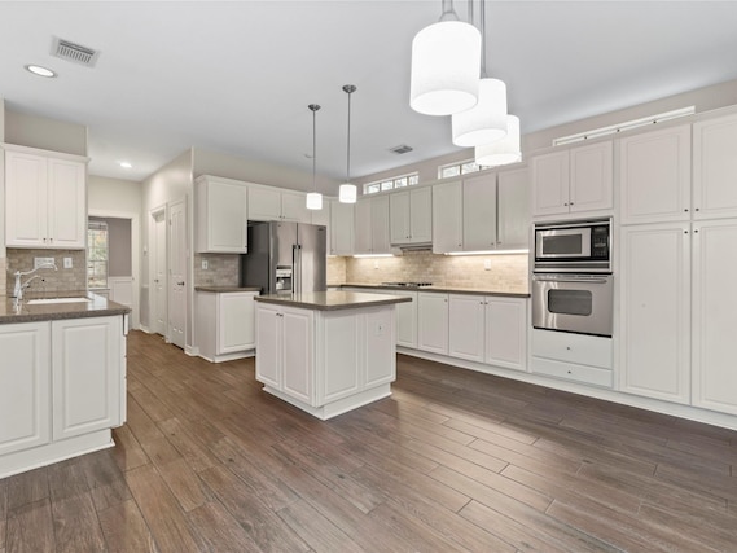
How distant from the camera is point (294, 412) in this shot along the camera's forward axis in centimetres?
309

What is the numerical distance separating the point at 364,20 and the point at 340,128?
1.96 m

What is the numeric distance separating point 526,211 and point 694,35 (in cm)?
189

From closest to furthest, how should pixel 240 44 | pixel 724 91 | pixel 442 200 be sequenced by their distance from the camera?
pixel 240 44, pixel 724 91, pixel 442 200

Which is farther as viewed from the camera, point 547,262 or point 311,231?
point 311,231

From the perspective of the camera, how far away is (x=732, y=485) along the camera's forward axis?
2.07m

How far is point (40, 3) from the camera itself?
7.48 feet

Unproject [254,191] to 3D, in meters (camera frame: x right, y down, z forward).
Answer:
(-1.62, -1.21, 5.25)

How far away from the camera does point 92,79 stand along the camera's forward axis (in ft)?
10.5

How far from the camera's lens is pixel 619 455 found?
2.40 m

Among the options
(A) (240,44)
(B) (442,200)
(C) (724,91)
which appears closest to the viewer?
(A) (240,44)

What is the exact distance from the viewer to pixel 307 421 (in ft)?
9.55

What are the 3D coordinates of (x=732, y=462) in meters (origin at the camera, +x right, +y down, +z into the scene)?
(2.28, 1.17, 2.31)

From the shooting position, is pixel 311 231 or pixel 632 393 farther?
pixel 311 231

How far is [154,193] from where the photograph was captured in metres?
6.19

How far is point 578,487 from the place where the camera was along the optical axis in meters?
2.03

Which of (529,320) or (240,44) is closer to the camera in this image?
(240,44)

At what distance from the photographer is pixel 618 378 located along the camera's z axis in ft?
10.8

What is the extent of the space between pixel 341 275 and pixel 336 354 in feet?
13.0

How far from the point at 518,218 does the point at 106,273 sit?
8.29m

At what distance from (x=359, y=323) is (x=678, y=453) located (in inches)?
93.2

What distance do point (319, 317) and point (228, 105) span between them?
243 centimetres

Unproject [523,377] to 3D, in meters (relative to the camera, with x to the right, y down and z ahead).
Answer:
(1.67, 1.08, 3.96)
